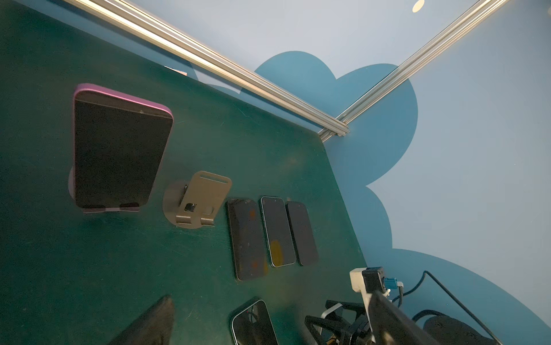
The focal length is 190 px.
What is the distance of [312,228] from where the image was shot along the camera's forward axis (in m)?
0.530

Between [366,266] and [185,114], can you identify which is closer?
[185,114]

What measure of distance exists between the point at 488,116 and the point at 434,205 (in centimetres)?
23.7

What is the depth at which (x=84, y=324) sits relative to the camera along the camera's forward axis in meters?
0.209

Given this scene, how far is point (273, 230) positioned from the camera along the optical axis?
16.90 inches

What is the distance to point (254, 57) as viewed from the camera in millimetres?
459

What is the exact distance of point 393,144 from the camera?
63.9 centimetres

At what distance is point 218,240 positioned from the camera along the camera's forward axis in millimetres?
343

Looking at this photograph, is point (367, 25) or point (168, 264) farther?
point (367, 25)

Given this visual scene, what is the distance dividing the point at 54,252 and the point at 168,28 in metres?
0.365

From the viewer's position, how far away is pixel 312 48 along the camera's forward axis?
47.7 centimetres

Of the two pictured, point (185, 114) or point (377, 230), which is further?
point (377, 230)

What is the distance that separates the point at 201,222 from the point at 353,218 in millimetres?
595

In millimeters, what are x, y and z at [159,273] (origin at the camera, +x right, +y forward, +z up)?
(-157, 269, -106)

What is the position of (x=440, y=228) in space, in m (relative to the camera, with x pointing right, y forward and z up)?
(0.477, 0.542, -0.095)

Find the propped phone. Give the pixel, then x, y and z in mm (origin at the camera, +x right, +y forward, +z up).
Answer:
(119, 149), at (-143, 181, 37)

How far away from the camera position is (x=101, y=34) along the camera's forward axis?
342 millimetres

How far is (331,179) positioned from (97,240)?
650 millimetres
